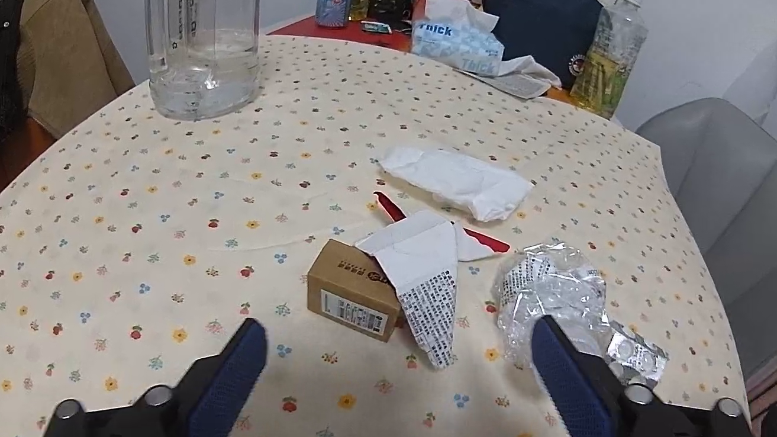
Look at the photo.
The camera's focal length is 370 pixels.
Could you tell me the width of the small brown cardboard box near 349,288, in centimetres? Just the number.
4.5
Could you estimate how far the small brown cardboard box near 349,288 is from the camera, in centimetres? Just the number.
16.0
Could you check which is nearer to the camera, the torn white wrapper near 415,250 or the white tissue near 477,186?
torn white wrapper
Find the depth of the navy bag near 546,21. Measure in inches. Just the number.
20.7
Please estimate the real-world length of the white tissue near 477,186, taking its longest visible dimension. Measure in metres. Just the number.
0.097
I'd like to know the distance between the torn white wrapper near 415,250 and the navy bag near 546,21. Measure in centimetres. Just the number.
56.4
